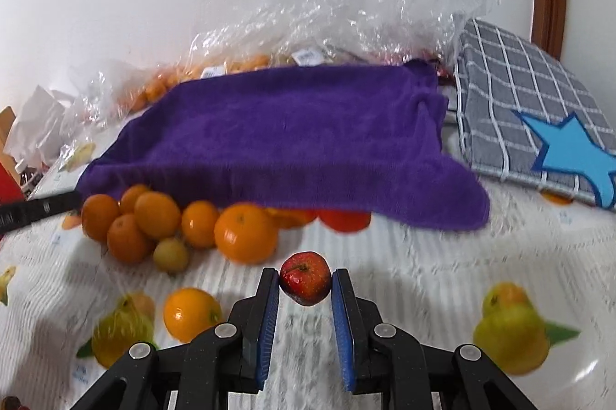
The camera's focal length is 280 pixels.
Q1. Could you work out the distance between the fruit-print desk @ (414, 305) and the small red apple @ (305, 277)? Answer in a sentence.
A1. The fruit-print desk and the small red apple are 7.7cm apart.

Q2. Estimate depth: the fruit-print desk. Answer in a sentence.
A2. In camera coordinates, the fruit-print desk has a depth of 14.6cm.

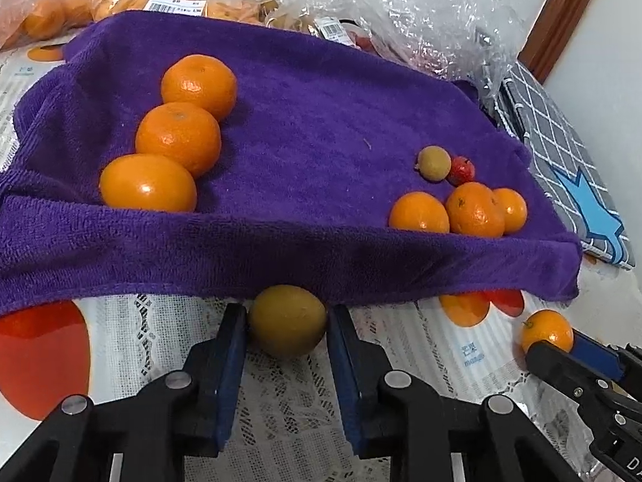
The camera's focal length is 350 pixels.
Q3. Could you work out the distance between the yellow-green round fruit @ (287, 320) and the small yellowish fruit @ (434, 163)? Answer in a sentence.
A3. The yellow-green round fruit @ (287, 320) and the small yellowish fruit @ (434, 163) are 16.3cm apart.

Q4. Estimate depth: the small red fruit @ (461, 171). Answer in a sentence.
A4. In camera coordinates, the small red fruit @ (461, 171) has a depth of 22.7cm.

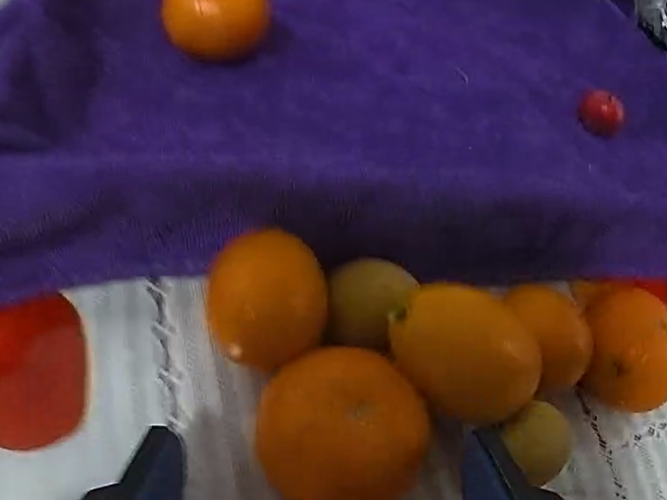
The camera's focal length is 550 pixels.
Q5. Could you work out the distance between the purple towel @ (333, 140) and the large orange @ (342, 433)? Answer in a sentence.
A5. The purple towel and the large orange are 12.0cm apart.

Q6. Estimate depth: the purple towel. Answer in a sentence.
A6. In camera coordinates, the purple towel has a depth of 19.7cm.

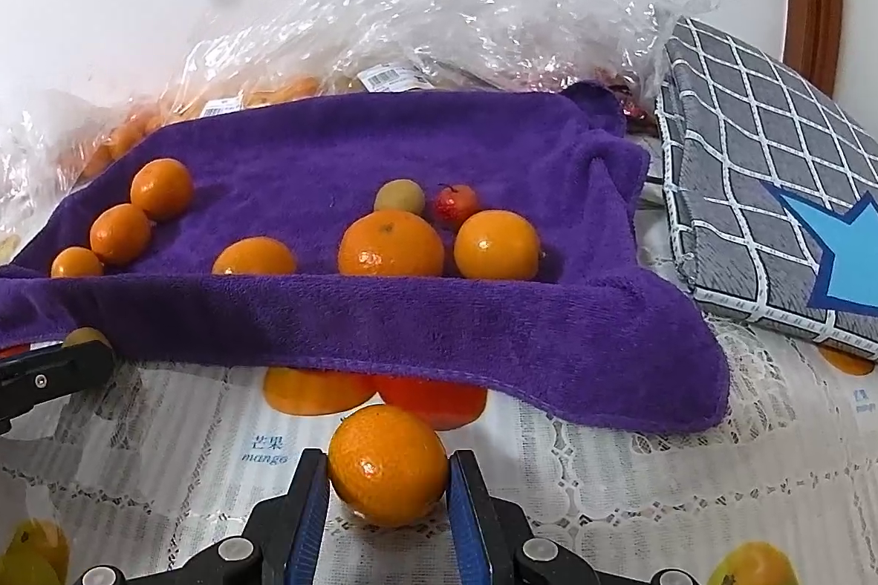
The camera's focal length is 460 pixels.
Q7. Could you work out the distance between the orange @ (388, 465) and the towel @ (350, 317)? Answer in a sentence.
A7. The orange and the towel are 5.9cm apart.

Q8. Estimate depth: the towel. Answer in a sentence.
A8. In camera coordinates, the towel has a depth of 15.1cm.

